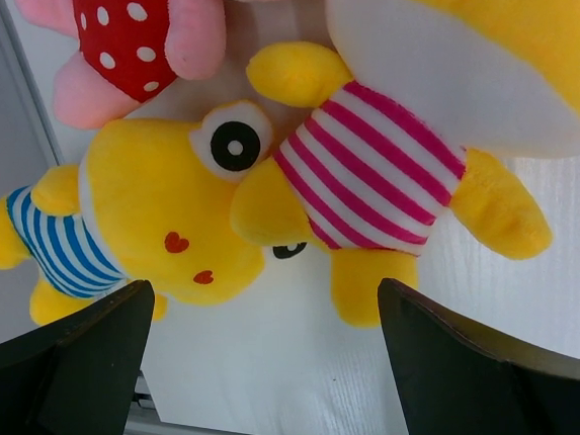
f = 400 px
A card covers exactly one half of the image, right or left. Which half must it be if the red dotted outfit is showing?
Right
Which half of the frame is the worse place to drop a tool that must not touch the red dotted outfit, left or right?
Left
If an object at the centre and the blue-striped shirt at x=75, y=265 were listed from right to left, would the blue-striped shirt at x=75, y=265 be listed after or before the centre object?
After
